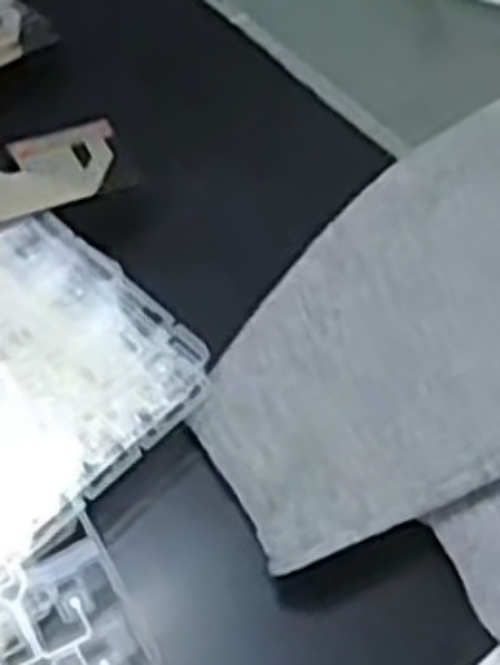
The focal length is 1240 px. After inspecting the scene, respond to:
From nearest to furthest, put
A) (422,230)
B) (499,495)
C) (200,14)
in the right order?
(499,495) → (422,230) → (200,14)

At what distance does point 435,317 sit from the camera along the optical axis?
0.954 ft

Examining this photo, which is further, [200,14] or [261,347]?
[200,14]

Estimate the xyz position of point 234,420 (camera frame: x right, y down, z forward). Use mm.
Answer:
(-3, 20, 274)

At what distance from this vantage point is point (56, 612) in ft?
0.81

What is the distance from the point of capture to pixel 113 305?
11.08 inches

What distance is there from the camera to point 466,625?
0.26 meters

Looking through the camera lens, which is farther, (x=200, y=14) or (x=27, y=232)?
(x=200, y=14)

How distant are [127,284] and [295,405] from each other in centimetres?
4.7

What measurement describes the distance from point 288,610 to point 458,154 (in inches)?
4.66

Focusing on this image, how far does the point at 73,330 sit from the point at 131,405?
0.87 inches

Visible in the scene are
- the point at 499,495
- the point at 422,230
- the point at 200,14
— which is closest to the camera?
the point at 499,495

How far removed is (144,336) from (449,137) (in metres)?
0.09

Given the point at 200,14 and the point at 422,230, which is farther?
the point at 200,14

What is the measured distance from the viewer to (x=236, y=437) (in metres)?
0.27

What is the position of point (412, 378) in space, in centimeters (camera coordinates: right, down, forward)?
(3.7, 1.1, 28.3)

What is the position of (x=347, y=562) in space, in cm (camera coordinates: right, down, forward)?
(2.1, 5.0, 26.8)

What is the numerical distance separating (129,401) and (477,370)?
0.08 meters

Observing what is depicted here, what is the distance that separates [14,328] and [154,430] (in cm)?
3.9

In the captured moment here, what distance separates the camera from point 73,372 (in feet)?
0.90

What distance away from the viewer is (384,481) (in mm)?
265

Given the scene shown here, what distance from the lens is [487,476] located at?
0.862 ft

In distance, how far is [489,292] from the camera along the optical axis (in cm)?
29.4
